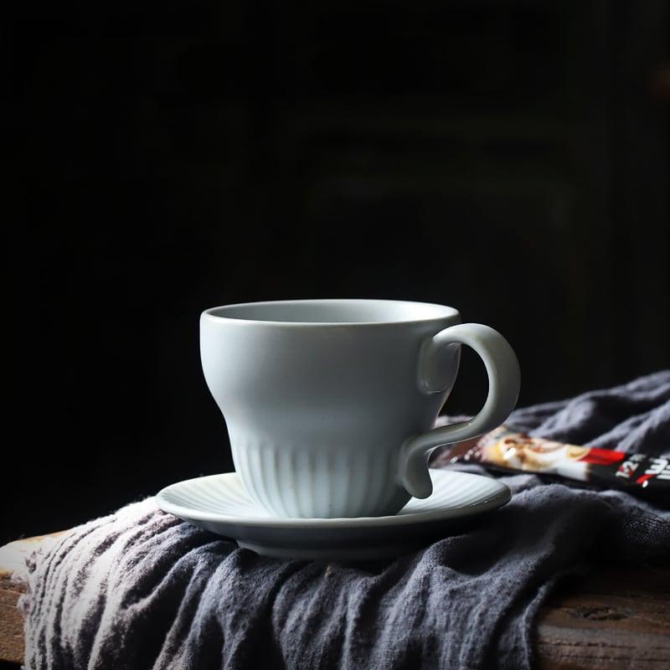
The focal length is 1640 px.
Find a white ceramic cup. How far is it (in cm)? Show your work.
Pixel: (343, 398)
Endpoints: (218, 403), (517, 388)
Size in the image = √((517 − 218)² + (403 − 388)²) = 299 px
Real size ≈ 12.2 cm
Distance from the camera = focal length × real size / size in the image = 1640 × 12.2 / 299 = 66.9 cm
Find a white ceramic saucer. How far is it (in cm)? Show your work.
Pixel: (332, 535)
Endpoints: (163, 510), (507, 500)
Size in the image = √((507 − 163)² + (510 − 500)²) = 344 px
Real size ≈ 13.9 cm
Distance from the camera = focal length × real size / size in the image = 1640 × 13.9 / 344 = 66.3 cm
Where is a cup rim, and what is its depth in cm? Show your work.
Pixel: (426, 306)
Endpoints: (200, 316), (459, 313)
Size in the image = √((459 − 200)² + (316 − 313)²) = 259 px
Real size ≈ 11.0 cm
Distance from the camera = focal length × real size / size in the image = 1640 × 11.0 / 259 = 69.7 cm
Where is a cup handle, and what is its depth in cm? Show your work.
Pixel: (475, 425)
Endpoints: (408, 492), (497, 332)
Size in the image = √((497 − 408)² + (492 − 332)²) = 183 px
Real size ≈ 7.5 cm
Distance from the camera = focal length × real size / size in the image = 1640 × 7.5 / 183 = 67.2 cm
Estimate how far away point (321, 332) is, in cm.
65.0
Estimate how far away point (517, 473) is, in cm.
81.5
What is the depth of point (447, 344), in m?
0.67
